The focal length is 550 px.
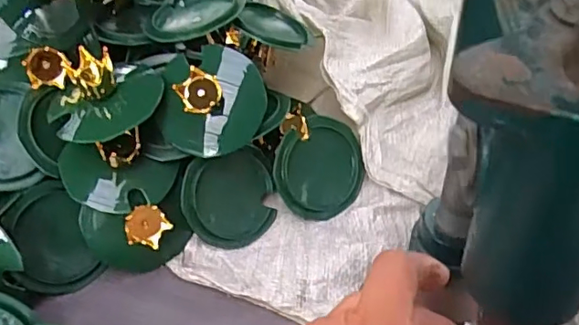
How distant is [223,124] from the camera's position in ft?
1.426

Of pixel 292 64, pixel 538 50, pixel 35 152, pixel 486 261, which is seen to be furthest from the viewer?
pixel 292 64

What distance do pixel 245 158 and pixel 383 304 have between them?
192 mm

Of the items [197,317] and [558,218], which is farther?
[197,317]

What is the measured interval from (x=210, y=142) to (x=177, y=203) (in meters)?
0.068

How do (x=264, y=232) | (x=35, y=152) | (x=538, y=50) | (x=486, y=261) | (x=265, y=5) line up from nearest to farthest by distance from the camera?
(x=538, y=50) → (x=486, y=261) → (x=35, y=152) → (x=264, y=232) → (x=265, y=5)

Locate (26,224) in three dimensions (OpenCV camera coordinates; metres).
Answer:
(-0.175, 0.041, 0.366)

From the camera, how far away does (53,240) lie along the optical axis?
374 millimetres

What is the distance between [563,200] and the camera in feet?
0.545

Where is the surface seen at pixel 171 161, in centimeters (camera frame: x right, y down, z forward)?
(-8.2, -0.1, 38.0)

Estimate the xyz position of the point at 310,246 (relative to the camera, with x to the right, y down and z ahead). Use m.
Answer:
(0.015, 0.060, 0.392)

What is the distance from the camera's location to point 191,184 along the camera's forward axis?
381 millimetres

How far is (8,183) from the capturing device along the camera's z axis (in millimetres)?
372

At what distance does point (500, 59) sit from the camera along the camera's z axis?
0.496 feet

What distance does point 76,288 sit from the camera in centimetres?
38.0

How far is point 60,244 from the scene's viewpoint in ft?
1.236

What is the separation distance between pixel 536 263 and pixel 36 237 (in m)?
0.312

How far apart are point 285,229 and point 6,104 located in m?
0.213

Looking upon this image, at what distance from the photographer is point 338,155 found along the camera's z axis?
42.0cm

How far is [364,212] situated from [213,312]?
0.133 m

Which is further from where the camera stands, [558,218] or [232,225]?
[232,225]

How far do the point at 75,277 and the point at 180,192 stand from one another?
94 mm

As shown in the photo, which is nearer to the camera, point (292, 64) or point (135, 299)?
point (135, 299)
